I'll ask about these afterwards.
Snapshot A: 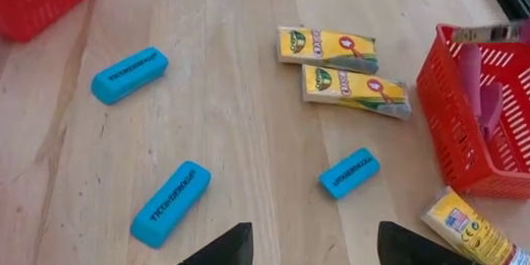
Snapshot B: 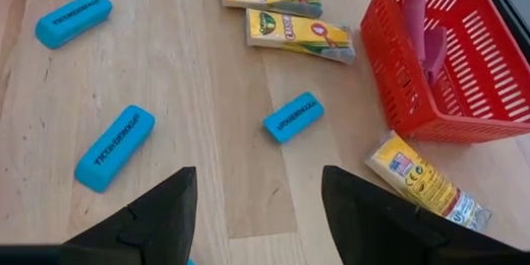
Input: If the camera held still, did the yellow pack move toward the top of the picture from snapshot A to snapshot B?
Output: Yes.
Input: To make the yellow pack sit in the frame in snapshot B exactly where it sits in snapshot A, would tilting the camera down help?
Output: No.
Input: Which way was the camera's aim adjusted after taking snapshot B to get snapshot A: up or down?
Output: Up.
